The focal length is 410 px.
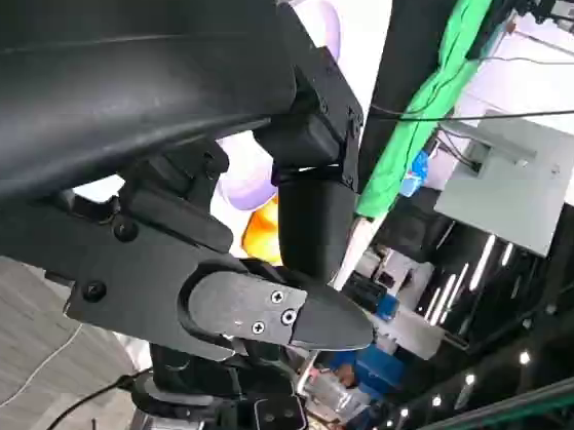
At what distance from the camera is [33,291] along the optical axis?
1.212m

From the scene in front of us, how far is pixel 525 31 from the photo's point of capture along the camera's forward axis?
4.891 ft

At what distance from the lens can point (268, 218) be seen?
1.560 feet

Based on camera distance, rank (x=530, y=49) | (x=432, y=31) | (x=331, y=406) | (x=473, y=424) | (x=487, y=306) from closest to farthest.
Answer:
1. (x=432, y=31)
2. (x=530, y=49)
3. (x=473, y=424)
4. (x=487, y=306)
5. (x=331, y=406)

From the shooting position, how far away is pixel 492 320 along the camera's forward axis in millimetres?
3816

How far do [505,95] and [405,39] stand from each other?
132.1 cm

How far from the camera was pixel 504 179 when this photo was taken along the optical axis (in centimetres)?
118.1

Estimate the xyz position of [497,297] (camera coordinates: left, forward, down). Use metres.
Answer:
(-2.037, 3.824, 0.799)

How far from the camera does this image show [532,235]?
3.581ft

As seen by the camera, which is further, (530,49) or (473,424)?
(473,424)

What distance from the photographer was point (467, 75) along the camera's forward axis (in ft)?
3.465

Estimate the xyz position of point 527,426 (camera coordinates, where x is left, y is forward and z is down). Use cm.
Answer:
(-152.3, 248.3, 134.9)

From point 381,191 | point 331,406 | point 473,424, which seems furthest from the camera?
point 331,406

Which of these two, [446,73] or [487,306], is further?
[487,306]

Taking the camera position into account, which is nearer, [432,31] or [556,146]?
[432,31]

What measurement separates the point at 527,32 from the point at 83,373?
2.192m

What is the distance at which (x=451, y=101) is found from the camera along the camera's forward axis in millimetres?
1006

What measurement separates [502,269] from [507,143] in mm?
2980

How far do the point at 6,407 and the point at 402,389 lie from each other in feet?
13.361

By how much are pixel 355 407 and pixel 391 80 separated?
483.5 centimetres

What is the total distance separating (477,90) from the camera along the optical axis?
67.44 inches

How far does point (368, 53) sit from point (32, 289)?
1158mm

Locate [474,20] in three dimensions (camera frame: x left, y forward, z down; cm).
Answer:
(-31.7, 66.4, -33.1)
